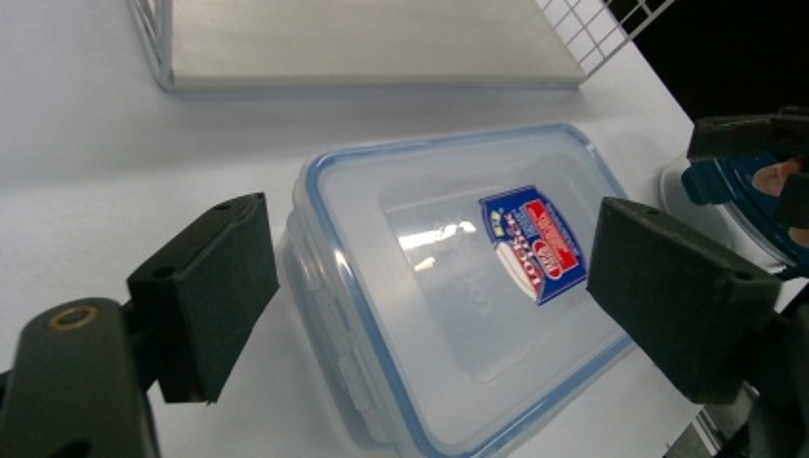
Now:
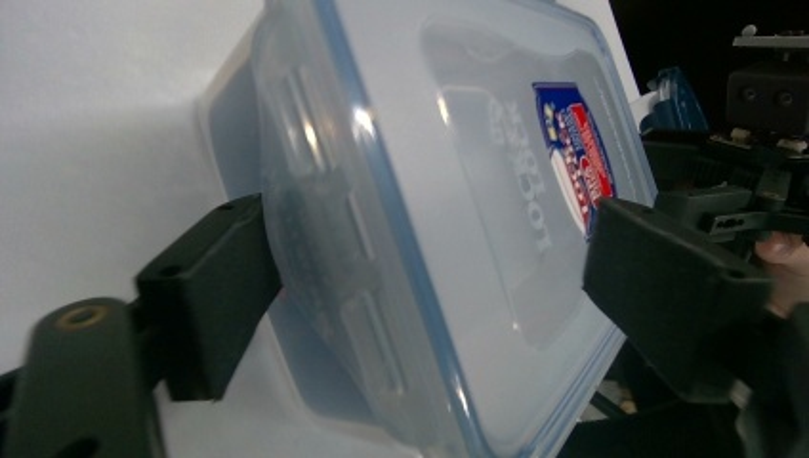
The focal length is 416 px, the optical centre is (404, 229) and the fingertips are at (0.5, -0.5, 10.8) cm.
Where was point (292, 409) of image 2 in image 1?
[344, 443]
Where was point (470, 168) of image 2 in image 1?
[418, 271]
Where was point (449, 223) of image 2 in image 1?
[400, 307]
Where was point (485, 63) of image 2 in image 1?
[435, 198]
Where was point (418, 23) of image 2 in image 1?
[378, 191]
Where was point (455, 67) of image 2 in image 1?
[407, 209]
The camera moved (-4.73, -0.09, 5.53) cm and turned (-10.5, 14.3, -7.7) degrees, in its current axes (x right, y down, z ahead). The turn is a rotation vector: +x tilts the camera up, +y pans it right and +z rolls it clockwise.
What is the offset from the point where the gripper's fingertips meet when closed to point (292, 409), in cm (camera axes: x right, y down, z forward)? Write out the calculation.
Same point in image 1: (344, 443)
Lens distortion: small
Corrected for the turn = (344, 443) rotated by (10.5, -14.3, 7.7) degrees = (216, 349)
Parallax in x = 216 − 292 = -76 px
Pixels from centre = 216 − 404 = -188 px
Depth = (focal length × move right − pixels from centre × move ahead) / parallax = (416 × (-4.73) − (-188) × 5.53) / (-76) = (-1967.68 − (-1039.64)) / (-76) = -928.04 / (-76) = 12.2 cm
Right of the camera = (x − centre x) × depth / focal length = (292 − 404) × 12.2 / 416 = -3.3 cm
Down from the camera = (y − centre y) × depth / focal length = (409 − 229) × 12.2 / 416 = 5.3 cm
Offset = (right, down, depth) − fingertips = (-3.3, 5.3, 12.2) − (0.5, -0.5, 10.8) = (-3.8, 5.8, 1.4) cm
Between the fingers? no
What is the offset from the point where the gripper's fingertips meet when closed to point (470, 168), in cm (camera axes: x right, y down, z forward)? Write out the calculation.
Same point in image 1: (418, 271)
Lens distortion: small
Corrected for the turn = (418, 271) rotated by (10.5, -14.3, 7.7) degrees = (312, 189)
Parallax in x = 312 − 470 = -158 px
Pixels from centre = 312 − 404 = -92 px
Depth = (focal length × move right − pixels from centre × move ahead) / parallax = (416 × (-4.73) − (-92) × 5.53) / (-158) = (-1967.68 − (-508.76)) / (-158) = -1458.92 / (-158) = 9.2 cm
Right of the camera = (x − centre x) × depth / focal length = (470 − 404) × 9.2 / 416 = 1.5 cm
Down from the camera = (y − centre y) × depth / focal length = (168 − 229) × 9.2 / 416 = -1.3 cm
Offset = (right, down, depth) − fingertips = (1.5, -1.3, 9.2) − (0.5, -0.5, 10.8) = (1.0, -0.8, -1.6) cm
Between the fingers? maybe
